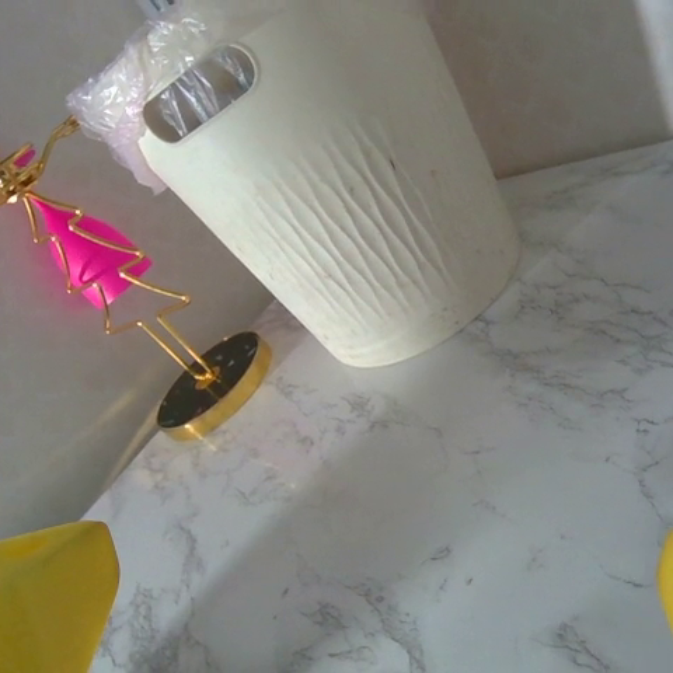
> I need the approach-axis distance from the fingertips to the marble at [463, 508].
I'd say 0.192 meters.
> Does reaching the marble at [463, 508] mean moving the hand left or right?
For the marble at [463, 508], it's right.
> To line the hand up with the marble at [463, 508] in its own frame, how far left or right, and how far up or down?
It's 0.045 meters right and 0.159 meters down in the gripper's frame.
